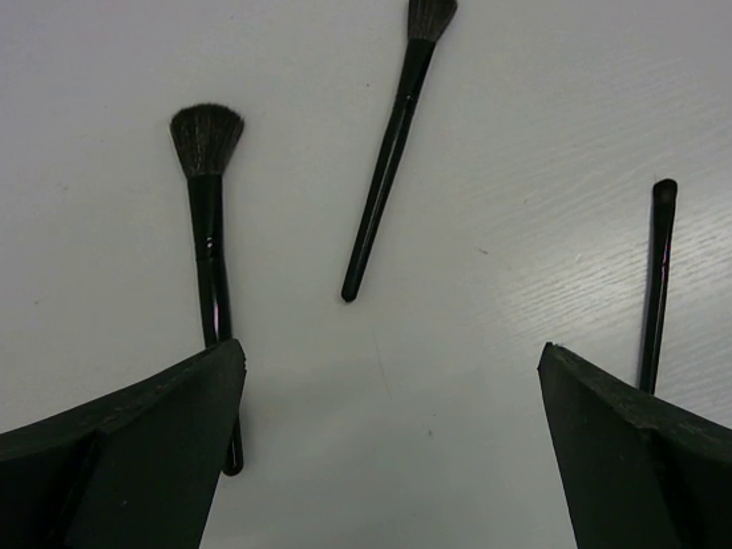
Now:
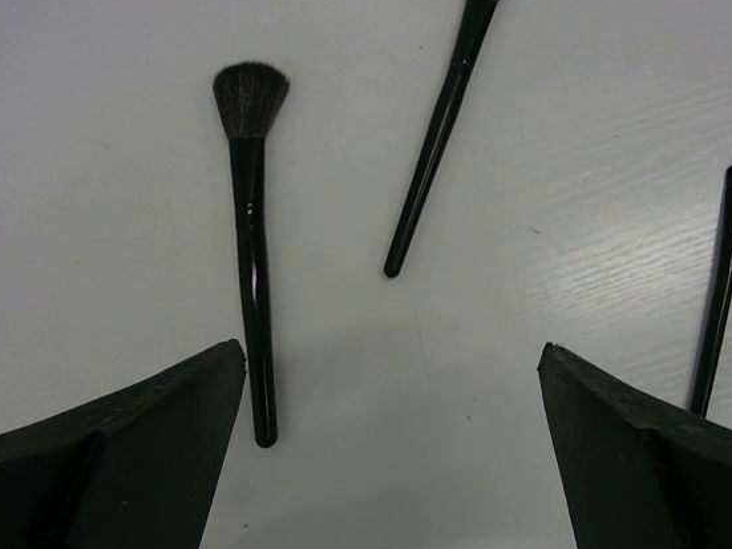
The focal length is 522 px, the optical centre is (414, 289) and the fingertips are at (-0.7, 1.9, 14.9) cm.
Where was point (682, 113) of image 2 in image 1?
[610, 137]
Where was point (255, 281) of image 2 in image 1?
[217, 312]
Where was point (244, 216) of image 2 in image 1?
[203, 249]
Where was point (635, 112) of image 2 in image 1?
[568, 137]
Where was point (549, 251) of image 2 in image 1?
[497, 269]
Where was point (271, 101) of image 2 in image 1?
[227, 140]
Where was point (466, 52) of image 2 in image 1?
[410, 89]
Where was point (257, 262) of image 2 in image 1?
[217, 294]
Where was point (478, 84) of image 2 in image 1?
[422, 117]
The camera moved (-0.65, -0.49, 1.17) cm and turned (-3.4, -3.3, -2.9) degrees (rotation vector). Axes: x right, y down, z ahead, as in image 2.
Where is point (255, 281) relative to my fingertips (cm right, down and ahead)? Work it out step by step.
Same point in image 1: (217, 312)
Lens distortion: small
With the camera's turn undone = (217, 312) rotated by (3.4, 3.3, 2.9) degrees = (251, 272)
Parallax in y = 272 - 281 = -9 px, too small to triangulate
Depth ≈ 25.4 cm
Right of the camera = (x - centre x) * depth / focal length = (255 - 414) * 25.4 / 522 = -7.7 cm
Down from the camera = (y - centre y) * depth / focal length = (281 - 289) * 25.4 / 522 = -0.4 cm
Offset = (right, down, depth) - fingertips = (-7.7, -0.4, 25.4) - (-0.7, 1.9, 14.9) = (-7.0, -2.3, 10.5) cm
Between the fingers? no
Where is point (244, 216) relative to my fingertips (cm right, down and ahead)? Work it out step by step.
Same point in image 1: (203, 249)
Lens distortion: small
With the camera's turn undone = (203, 249) rotated by (3.4, 3.3, 2.9) degrees = (239, 209)
Parallax in y = 209 - 216 = -7 px, too small to triangulate
Depth ≈ 25.5 cm
Right of the camera = (x - centre x) * depth / focal length = (244 - 414) * 25.5 / 522 = -8.3 cm
Down from the camera = (y - centre y) * depth / focal length = (216 - 289) * 25.5 / 522 = -3.6 cm
Offset = (right, down, depth) - fingertips = (-8.3, -3.6, 25.5) - (-0.7, 1.9, 14.9) = (-7.6, -5.5, 10.6) cm
Between the fingers? no
